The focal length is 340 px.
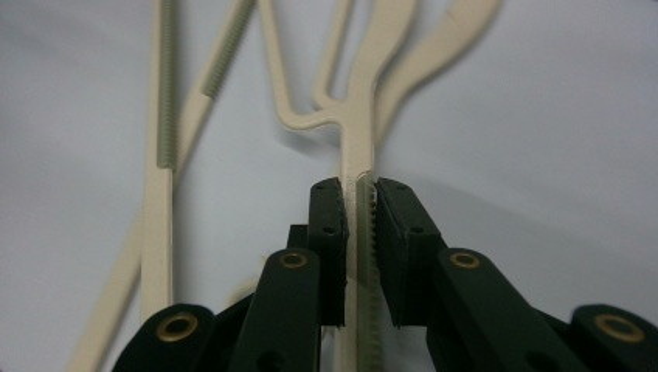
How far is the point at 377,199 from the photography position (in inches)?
3.57

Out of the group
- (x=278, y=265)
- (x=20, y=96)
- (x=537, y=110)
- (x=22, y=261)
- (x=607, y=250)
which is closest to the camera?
(x=278, y=265)

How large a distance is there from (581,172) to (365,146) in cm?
6.9

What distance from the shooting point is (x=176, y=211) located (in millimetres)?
133

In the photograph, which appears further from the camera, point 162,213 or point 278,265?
point 162,213

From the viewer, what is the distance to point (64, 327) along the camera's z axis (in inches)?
4.86

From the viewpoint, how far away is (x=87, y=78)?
17.5 centimetres

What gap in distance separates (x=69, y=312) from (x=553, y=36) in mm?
209

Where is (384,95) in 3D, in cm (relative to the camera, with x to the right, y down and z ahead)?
(1.9, -3.1, 11.4)

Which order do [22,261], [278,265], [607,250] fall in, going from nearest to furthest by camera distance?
[278,265] < [607,250] < [22,261]

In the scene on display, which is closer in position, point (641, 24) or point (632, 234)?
point (632, 234)

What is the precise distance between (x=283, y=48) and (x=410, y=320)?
127 mm

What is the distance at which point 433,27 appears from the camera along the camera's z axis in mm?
126

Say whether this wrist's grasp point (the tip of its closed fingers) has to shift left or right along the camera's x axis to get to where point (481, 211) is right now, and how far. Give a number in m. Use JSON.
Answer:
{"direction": "right", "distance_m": 0.040}

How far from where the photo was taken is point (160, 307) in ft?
0.315

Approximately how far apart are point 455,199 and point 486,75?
0.051 m

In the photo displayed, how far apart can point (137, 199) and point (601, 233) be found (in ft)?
0.539

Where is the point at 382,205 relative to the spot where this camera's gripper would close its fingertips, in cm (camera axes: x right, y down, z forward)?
(0.5, -0.2, -2.6)

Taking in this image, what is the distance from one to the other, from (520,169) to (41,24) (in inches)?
10.70

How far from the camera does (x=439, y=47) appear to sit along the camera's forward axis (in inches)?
4.75

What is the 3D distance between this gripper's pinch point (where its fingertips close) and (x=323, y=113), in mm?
33

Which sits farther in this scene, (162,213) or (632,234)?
(162,213)

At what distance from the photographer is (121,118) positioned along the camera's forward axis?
0.520 ft

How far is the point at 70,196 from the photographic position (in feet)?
0.483

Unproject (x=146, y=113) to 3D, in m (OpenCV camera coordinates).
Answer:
(-0.084, -0.033, 0.156)

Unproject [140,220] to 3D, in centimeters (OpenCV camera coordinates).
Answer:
(-7.5, 1.4, 13.4)

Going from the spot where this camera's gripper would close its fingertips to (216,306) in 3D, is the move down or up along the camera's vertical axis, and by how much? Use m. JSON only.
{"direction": "down", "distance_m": 0.029}
